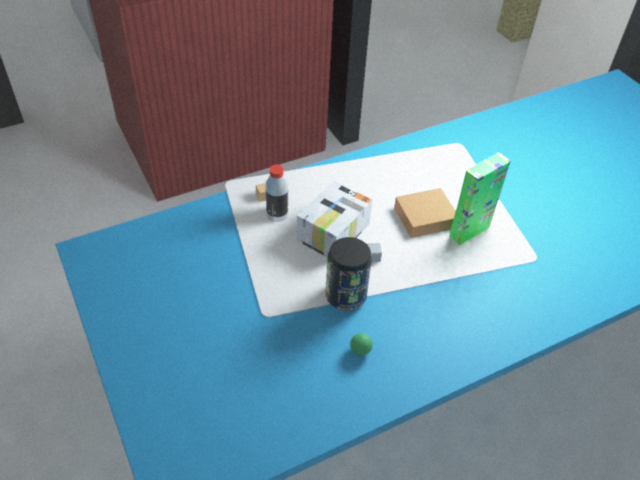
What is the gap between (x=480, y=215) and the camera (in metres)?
1.442

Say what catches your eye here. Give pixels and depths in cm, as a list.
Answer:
- jar (348, 273): 125.6 cm

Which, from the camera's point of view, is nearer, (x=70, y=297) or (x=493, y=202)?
(x=493, y=202)

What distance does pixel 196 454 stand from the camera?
3.709 feet

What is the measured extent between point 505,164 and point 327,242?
1.290ft

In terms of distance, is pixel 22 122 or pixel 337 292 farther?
pixel 22 122

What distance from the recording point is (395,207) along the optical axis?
153.3 cm

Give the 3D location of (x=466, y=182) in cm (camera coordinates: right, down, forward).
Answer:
(29.5, -11.6, 136.3)

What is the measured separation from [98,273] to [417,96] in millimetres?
2041

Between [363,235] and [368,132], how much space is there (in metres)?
1.474

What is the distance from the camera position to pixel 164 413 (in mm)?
1180

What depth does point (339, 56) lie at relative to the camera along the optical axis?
2.573 meters

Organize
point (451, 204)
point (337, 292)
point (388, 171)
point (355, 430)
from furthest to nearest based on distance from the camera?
point (388, 171) → point (451, 204) → point (337, 292) → point (355, 430)

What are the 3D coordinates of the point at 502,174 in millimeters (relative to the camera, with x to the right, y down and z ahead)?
(373, -134, 1385)

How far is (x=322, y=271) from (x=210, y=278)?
0.231 m

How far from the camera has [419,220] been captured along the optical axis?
1.469 meters

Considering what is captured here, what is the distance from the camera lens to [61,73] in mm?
3104

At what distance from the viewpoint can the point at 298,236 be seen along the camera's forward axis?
145.1 cm
